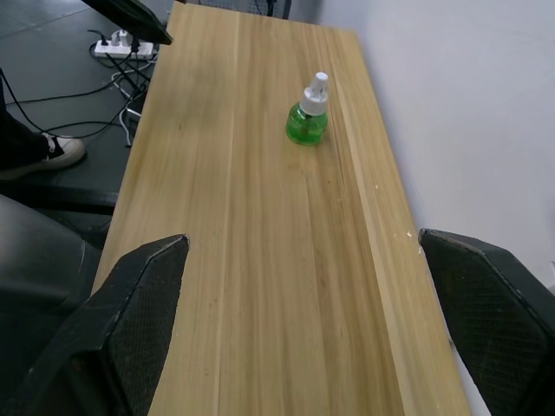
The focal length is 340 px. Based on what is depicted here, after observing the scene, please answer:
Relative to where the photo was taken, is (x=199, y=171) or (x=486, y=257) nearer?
(x=486, y=257)

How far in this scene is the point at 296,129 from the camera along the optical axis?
14.94 inches

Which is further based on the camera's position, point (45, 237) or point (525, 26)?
point (45, 237)

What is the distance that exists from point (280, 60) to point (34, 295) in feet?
1.388

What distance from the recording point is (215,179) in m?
0.347

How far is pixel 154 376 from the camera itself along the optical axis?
0.073 metres

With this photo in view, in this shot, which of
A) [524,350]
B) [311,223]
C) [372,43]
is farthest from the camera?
[372,43]

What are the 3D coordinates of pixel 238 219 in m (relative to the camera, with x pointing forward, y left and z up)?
(0.327, 0.039, -0.011)

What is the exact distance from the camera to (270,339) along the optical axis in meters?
0.270

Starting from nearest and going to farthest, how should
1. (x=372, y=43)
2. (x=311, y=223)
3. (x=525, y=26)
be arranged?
(x=525, y=26) → (x=311, y=223) → (x=372, y=43)

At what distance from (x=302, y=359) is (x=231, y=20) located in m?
0.480

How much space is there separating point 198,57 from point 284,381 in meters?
0.396

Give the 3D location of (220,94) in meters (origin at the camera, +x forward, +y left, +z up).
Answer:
(0.415, 0.071, 0.139)

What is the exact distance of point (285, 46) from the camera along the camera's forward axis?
1.649 feet

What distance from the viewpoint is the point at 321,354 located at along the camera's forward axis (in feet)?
0.888

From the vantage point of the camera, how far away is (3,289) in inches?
12.92

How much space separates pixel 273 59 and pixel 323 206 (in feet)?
0.815

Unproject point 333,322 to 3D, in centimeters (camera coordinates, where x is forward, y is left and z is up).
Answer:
(28.7, -4.6, -9.7)

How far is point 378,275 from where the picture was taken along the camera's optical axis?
32.1 cm

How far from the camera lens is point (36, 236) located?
36.4cm

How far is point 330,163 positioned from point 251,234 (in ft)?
0.440

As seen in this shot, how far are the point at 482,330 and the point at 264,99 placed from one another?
395 millimetres
